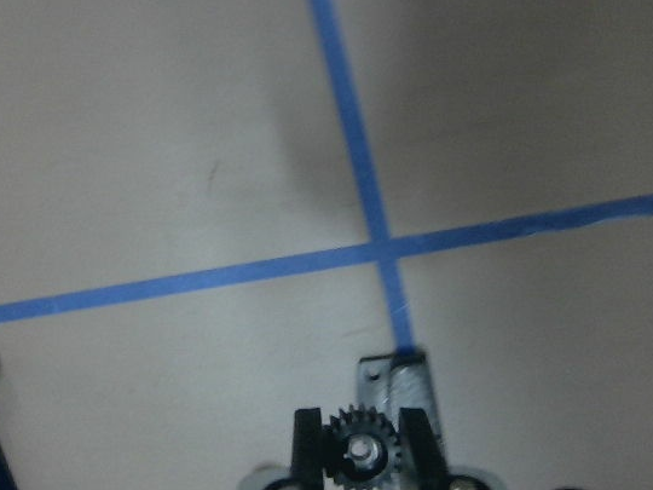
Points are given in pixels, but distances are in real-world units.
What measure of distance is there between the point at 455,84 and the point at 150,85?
0.14 metres

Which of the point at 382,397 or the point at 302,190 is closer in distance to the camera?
the point at 302,190

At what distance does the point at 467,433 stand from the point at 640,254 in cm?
12.4

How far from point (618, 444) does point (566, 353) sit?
0.202 feet

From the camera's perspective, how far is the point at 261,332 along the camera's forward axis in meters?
0.28

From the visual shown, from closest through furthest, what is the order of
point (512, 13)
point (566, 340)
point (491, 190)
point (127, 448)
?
point (512, 13) < point (491, 190) < point (566, 340) < point (127, 448)

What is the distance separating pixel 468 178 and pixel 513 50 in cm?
5.7

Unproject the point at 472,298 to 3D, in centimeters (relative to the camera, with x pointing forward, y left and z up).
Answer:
(27.4, -7.1, -2.6)

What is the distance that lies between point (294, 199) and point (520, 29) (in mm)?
122

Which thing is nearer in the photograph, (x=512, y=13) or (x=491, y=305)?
(x=512, y=13)

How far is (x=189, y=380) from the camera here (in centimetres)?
29.4

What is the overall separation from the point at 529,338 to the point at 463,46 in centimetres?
14.2

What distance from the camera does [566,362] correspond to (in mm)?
282

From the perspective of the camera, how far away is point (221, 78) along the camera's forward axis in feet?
0.81

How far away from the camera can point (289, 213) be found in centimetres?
26.5

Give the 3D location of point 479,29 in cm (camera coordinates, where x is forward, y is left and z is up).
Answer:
(23.8, -6.5, 9.1)

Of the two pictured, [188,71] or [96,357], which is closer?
[188,71]

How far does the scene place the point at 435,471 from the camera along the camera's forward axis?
4.76 inches

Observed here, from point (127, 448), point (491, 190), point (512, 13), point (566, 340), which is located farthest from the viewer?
point (127, 448)

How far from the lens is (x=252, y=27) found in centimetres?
24.2

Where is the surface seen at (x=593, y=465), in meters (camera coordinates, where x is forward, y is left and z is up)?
(0.299, -0.141, -0.117)

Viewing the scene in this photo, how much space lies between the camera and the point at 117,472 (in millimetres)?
314

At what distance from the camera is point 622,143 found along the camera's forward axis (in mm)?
250
